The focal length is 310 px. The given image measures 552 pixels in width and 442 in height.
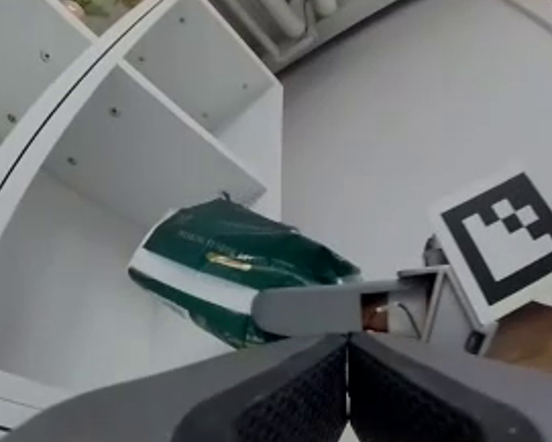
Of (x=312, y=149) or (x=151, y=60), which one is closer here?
(x=151, y=60)

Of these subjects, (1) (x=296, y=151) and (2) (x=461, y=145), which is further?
(1) (x=296, y=151)

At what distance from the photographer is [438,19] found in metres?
0.966

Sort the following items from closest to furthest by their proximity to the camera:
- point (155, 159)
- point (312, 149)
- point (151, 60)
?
point (155, 159) → point (151, 60) → point (312, 149)

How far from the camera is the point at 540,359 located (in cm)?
10.8

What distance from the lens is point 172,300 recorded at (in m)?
0.221

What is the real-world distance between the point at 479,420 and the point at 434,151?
80.3cm

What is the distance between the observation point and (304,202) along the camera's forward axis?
3.125 feet

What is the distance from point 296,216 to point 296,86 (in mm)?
768

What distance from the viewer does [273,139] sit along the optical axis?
0.549m

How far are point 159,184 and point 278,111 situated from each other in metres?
0.291

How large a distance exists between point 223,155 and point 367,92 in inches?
32.49

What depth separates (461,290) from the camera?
0.126 m

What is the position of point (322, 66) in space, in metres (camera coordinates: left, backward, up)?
(-0.203, -1.334, 0.737)

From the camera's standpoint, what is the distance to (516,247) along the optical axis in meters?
0.116

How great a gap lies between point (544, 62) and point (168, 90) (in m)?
1.017

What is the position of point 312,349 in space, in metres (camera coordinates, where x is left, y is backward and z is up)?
(-0.011, -0.097, -0.042)

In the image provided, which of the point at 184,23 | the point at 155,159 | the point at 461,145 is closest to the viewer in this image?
the point at 155,159

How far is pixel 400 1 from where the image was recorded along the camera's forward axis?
1220mm

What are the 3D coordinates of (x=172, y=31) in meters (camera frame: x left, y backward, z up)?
(0.225, -0.553, 0.371)

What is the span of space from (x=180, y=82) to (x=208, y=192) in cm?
33.9

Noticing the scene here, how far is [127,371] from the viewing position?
17.04 inches

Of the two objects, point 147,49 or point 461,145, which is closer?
point 147,49
